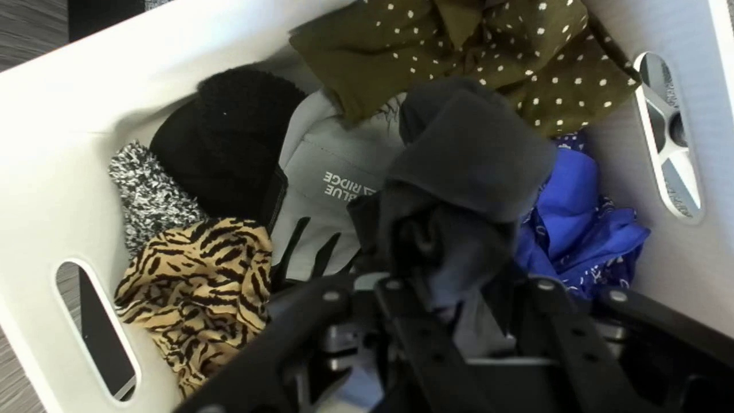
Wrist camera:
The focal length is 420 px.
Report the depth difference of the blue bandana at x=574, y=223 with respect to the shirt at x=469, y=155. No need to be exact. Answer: 14 centimetres
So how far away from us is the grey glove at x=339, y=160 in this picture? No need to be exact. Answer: 30 centimetres
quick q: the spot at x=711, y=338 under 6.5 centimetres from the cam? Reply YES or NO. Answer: NO
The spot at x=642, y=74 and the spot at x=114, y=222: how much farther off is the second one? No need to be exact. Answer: 9 centimetres
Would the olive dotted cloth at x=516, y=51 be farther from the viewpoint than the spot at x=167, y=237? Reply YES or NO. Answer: NO
